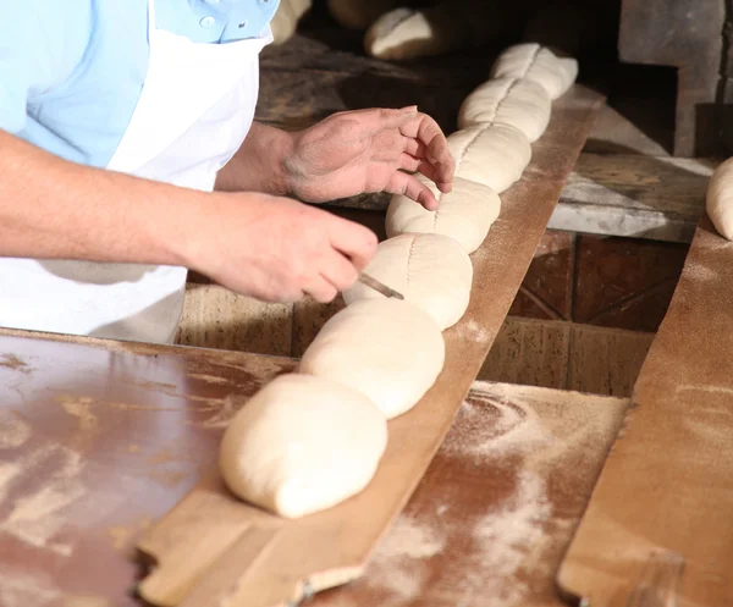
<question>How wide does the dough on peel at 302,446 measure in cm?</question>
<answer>15cm.</answer>
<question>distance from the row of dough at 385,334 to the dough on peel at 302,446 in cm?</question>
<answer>21cm.</answer>
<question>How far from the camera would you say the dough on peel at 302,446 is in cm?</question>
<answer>129cm.</answer>
